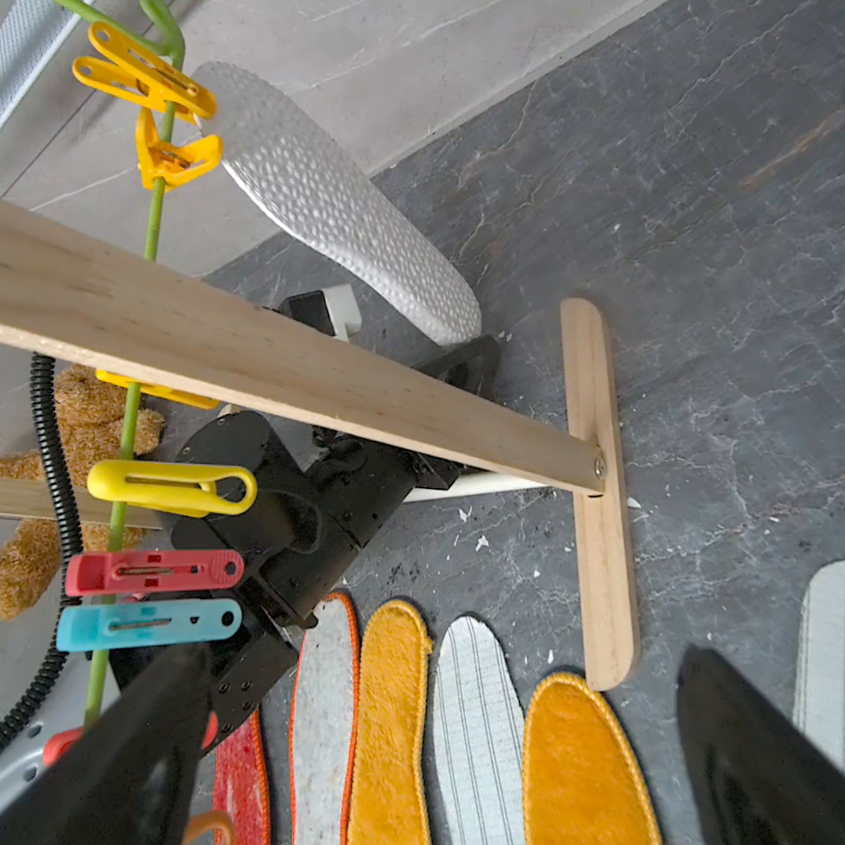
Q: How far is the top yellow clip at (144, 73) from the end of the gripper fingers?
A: Something like 25.5 centimetres.
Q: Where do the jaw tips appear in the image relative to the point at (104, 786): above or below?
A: The jaw tips appear above the point at (104, 786) in the image.
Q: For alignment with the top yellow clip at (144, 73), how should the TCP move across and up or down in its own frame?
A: It's 13.3 centimetres to the left and 7.3 centimetres up in the gripper's frame.
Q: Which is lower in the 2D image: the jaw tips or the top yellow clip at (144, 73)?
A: The jaw tips are lower in the 2D image.
